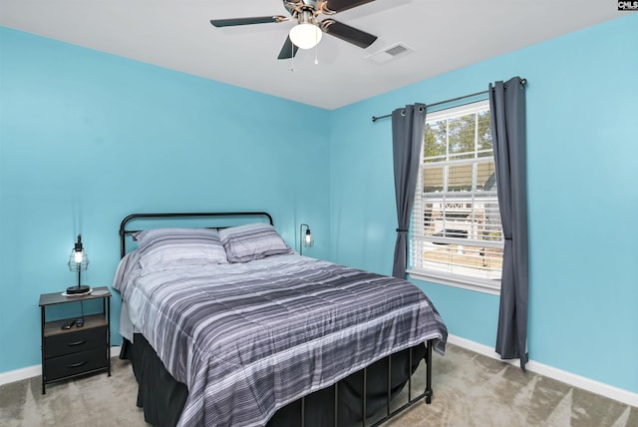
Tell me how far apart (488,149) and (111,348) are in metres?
3.94

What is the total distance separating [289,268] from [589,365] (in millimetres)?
2421

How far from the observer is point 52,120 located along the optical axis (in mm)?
2732

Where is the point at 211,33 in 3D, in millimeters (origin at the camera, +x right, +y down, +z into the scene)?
(-851, -1429, 2631)

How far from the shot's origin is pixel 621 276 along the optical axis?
7.86 ft

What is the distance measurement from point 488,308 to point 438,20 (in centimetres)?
251

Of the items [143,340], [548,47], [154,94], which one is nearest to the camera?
[143,340]

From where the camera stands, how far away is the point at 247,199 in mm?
3926

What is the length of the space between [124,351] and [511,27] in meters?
4.16

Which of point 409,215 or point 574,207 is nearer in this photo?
point 574,207

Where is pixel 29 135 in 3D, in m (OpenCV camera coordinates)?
(-2.31, -0.62, 2.64)

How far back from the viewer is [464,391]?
8.05 ft

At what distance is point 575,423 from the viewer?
82.7 inches

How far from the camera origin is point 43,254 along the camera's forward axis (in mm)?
2703

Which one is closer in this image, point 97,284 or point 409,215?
point 97,284

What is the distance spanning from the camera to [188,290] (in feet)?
6.73

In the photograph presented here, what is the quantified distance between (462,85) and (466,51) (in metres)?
0.41

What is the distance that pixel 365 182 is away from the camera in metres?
4.27

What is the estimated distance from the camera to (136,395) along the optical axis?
2373mm

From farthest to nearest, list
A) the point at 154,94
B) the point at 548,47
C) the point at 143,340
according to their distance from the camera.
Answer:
1. the point at 154,94
2. the point at 548,47
3. the point at 143,340

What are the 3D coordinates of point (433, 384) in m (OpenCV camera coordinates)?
(0.88, 1.32, 2.56)

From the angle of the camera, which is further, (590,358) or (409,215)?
(409,215)

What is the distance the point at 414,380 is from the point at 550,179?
6.47 ft
